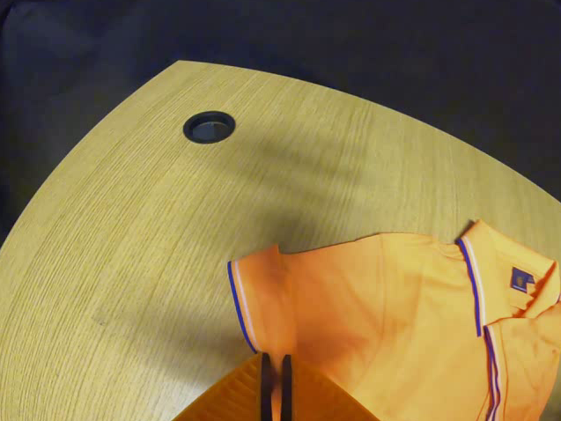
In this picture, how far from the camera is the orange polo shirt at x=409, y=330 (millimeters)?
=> 180
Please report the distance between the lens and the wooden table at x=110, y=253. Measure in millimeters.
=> 199
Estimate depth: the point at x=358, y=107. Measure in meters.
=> 0.328
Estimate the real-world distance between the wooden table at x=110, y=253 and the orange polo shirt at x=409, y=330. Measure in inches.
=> 9.8
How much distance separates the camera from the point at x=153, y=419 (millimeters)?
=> 129
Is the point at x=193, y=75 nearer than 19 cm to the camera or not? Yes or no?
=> No
